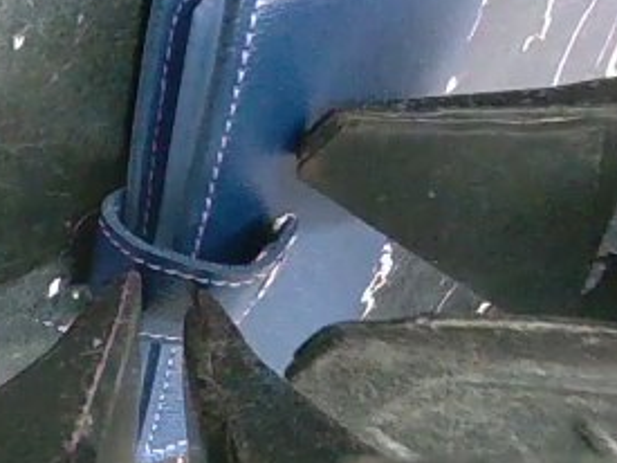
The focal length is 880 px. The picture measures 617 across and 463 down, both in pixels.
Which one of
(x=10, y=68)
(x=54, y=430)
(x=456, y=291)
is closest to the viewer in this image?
(x=54, y=430)

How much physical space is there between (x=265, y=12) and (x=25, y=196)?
48 mm

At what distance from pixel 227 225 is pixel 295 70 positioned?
0.030m

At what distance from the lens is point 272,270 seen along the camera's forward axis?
0.162 meters

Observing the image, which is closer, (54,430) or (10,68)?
(54,430)

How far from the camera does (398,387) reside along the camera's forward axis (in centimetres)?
11.2

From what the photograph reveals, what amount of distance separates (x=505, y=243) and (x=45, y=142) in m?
0.083

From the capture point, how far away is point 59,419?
0.278ft

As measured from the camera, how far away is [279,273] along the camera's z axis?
17.0 centimetres

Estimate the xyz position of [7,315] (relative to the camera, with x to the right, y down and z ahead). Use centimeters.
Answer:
(-5.3, 1.5, 15.0)

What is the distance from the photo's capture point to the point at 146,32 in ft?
0.440

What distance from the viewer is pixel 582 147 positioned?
150 millimetres

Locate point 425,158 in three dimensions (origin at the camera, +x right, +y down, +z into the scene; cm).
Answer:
(1.9, -1.2, 15.2)

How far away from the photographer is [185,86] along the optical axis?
135 millimetres

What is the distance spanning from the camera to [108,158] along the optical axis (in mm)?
147

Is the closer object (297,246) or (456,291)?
(297,246)

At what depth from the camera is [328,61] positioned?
144 mm

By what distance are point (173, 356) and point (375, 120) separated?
58mm

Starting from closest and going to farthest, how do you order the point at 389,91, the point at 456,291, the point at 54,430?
the point at 54,430
the point at 389,91
the point at 456,291

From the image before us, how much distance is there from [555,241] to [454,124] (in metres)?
0.031

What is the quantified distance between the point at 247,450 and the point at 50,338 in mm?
96

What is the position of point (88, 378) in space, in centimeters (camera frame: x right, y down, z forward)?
(-2.4, 1.6, 9.7)
